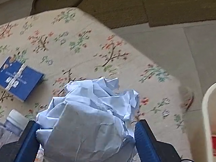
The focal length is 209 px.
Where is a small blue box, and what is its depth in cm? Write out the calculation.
Pixel: (19, 79)
Opposite edges: (8, 93), (26, 65)
Span in the image = sqrt((26 - 8)**2 + (93 - 65)**2) = 33 px
Actual span ~ 5.6 cm
Distance = focal length * actual span / span in the image = 209 * 5.6 / 33 = 35.5 cm
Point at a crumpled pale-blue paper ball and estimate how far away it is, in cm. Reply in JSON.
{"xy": [92, 131], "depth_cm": 10.7}
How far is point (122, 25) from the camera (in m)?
0.726
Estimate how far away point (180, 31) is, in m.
0.646
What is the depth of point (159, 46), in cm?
63.8
